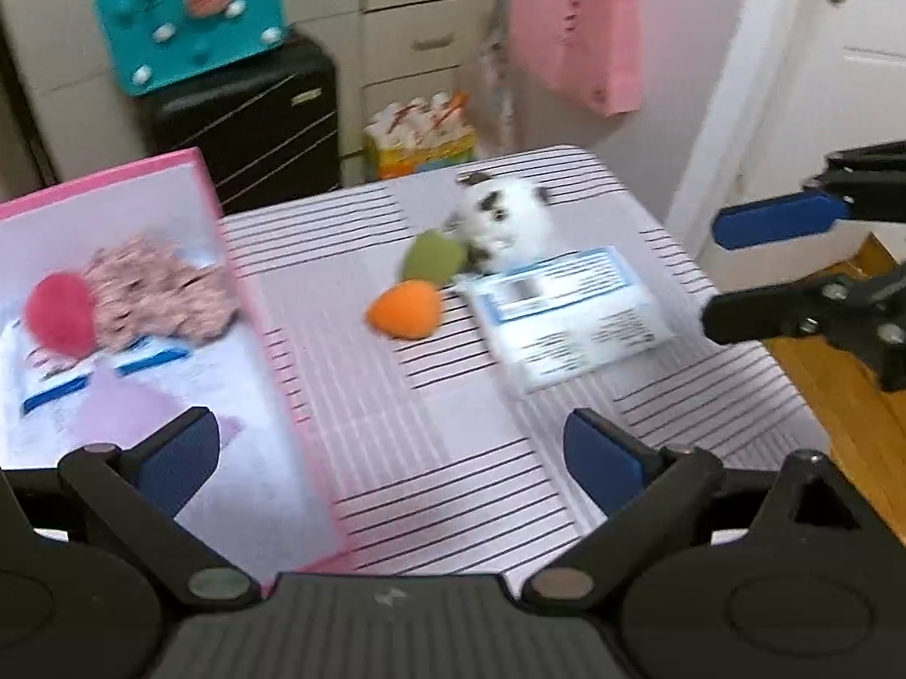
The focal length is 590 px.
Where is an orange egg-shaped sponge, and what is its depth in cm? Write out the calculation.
Position in the image: (407, 312)
Edges: (368, 309), (442, 309)
Apparent span = 442 − 368 = 74 px
Actual span ≈ 5.1 cm
Depth = focal length × actual span / apparent span = 590 × 5.1 / 74 = 40.7 cm
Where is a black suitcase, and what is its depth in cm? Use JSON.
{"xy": [263, 125], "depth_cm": 98.6}
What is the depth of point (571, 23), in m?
0.971
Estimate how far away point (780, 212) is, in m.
0.197
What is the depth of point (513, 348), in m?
0.392
